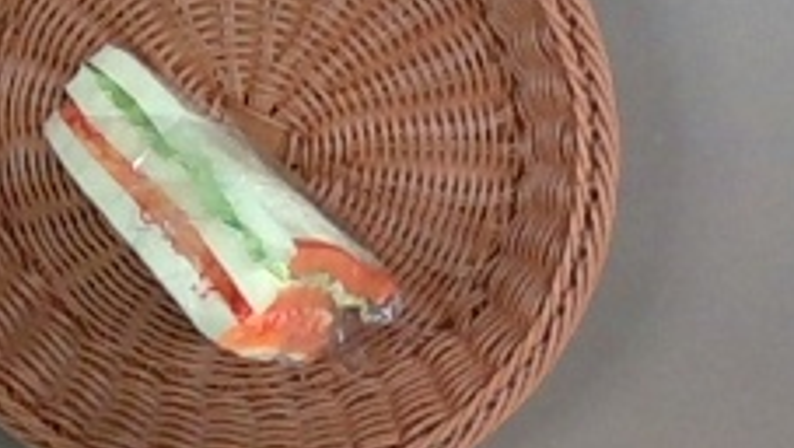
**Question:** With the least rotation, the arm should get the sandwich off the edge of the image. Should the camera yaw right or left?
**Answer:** Right

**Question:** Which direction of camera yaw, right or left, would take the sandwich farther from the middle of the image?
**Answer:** Right

